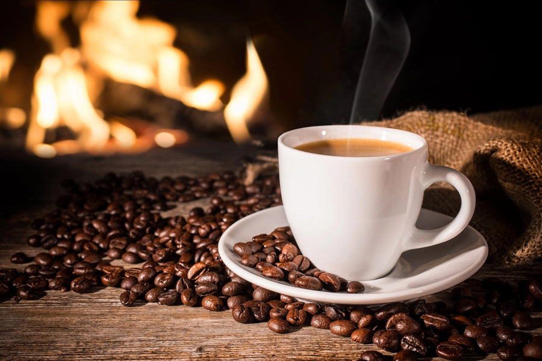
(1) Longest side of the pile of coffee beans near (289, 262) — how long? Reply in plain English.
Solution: From one end to the other, the pile of coffee beans near (289, 262) is roughly 6 cm.
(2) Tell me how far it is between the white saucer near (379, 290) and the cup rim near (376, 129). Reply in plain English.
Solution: Between the white saucer near (379, 290) and the cup rim near (376, 129), the distance is 8 cm.
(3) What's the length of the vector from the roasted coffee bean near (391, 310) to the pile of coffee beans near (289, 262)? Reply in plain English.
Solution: From the roasted coffee bean near (391, 310) to the pile of coffee beans near (289, 262) it is 5 cm.
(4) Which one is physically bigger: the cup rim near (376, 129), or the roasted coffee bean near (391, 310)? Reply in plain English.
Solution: The larger object between the cup rim near (376, 129) and the roasted coffee bean near (391, 310) turns out to be the cup rim.
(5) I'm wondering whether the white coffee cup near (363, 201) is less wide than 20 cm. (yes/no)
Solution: Yes
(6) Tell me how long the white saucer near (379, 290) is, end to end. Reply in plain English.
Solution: At its longest, the white saucer near (379, 290) measures roughly 12 cm.
